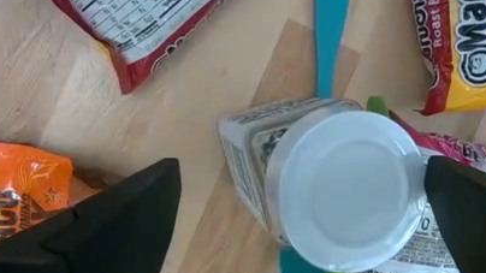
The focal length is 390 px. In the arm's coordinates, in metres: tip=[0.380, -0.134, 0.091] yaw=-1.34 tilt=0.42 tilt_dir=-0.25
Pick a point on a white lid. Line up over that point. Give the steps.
White lid: at (350, 189)
Where the gripper would land: (310, 175)
Error right in the picture ~ 0.010 m
Error up in the picture ~ -0.003 m
Picture right, in the arm's axes = (cos(yaw), sin(yaw)) = (cos(-1.34), sin(-1.34)) = (0.229, -0.973)
Picture up, in the arm's axes = (-sin(yaw), cos(yaw)) = (0.973, 0.229)
Move = error right * picture right + error up * picture up = 0.010 * (0.229, -0.973) + (-0.003) * (0.973, 0.229) = (-0.001, -0.010) m
New position = tip + move = (0.380, -0.134) + (-0.001, -0.010) = (0.379, -0.144) m
Length of the move = sqrt((-0.001)**2 + (-0.010)**2) = 0.010 m
Lined up to begin with (within 0.02 m)? 0.010 < 0.02, so yes
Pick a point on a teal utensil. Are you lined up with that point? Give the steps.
Teal utensil: at (329, 9)
Where the gripper would land: (310, 175)
Error right in the picture ~ 0.040 m
Error up in the picture ~ 0.074 m
Picture right, in the arm's axes = (cos(yaw), sin(yaw)) = (cos(-1.34), sin(-1.34)) = (0.229, -0.973)
Picture up, in the arm's axes = (-sin(yaw), cos(yaw)) = (0.973, 0.229)
Move = error right * picture right + error up * picture up = 0.040 * (0.229, -0.973) + 0.074 * (0.973, 0.229) = (0.081, -0.022) m
New position = tip + move = (0.380, -0.134) + (0.081, -0.022) = (0.461, -0.156) m
Length of the move = sqrt(0.081**2 + (-0.022)**2) = 0.084 m
Lined up (within 0.02 m)? 0.084 >= 0.02, so no
